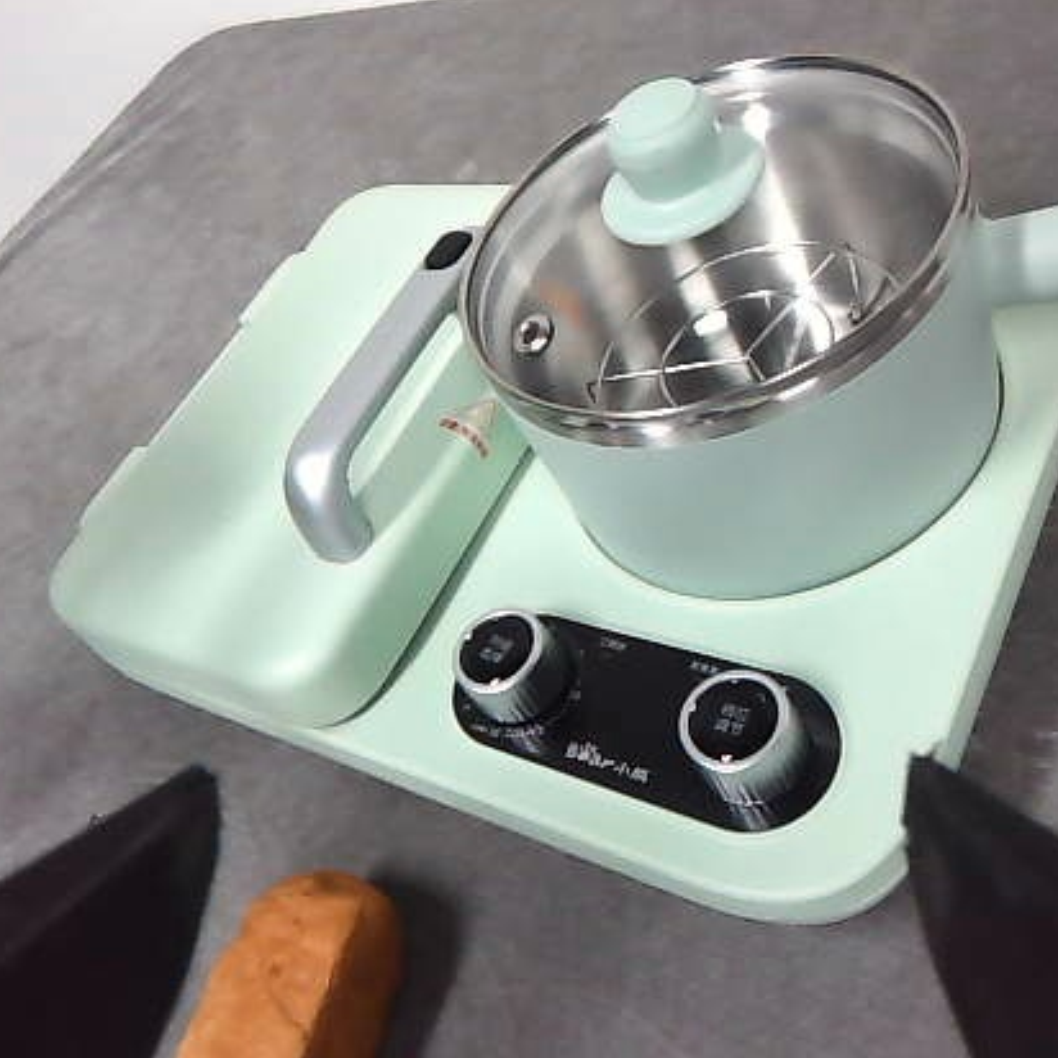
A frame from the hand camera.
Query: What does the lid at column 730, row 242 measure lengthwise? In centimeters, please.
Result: It measures roughly 15.4 centimeters.
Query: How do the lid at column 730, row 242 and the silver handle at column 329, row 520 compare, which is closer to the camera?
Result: It looks like the lid is nearer.
